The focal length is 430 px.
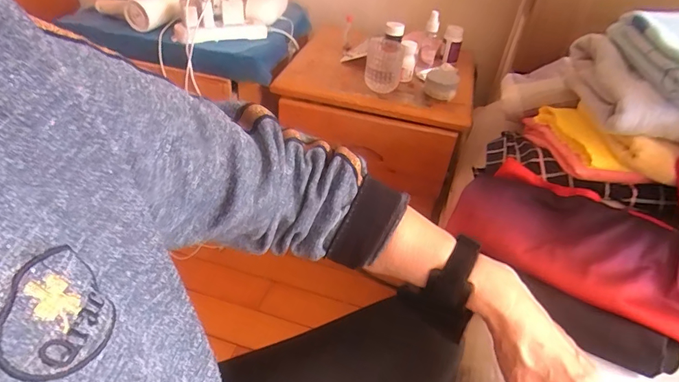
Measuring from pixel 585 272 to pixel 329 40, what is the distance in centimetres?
77.9

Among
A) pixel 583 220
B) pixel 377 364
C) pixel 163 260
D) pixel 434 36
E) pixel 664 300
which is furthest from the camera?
pixel 434 36

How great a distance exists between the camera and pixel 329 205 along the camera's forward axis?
347 millimetres

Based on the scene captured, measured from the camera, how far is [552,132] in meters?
0.676

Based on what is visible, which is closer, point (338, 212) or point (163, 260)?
point (163, 260)

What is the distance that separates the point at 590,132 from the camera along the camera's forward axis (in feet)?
1.951

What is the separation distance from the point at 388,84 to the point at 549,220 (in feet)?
1.383

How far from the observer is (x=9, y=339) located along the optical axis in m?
0.157

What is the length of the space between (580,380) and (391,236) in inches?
7.08

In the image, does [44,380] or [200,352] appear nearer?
[44,380]

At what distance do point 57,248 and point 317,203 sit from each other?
7.54 inches

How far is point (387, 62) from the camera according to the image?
867 mm

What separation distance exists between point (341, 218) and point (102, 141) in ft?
0.651

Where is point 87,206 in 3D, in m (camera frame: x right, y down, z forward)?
(-0.114, 0.007, 0.194)

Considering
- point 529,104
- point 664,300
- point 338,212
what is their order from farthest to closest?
point 529,104, point 664,300, point 338,212

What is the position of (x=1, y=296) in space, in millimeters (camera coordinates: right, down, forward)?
(-120, 37, 153)

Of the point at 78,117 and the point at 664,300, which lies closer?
the point at 78,117

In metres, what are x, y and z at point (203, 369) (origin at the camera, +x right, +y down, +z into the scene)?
(-0.082, 0.107, 0.259)

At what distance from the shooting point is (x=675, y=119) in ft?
1.718

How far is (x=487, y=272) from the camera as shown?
1.163 feet

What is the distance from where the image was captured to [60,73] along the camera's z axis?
0.180 m

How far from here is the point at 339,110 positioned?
868mm

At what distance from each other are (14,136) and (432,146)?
29.70 inches
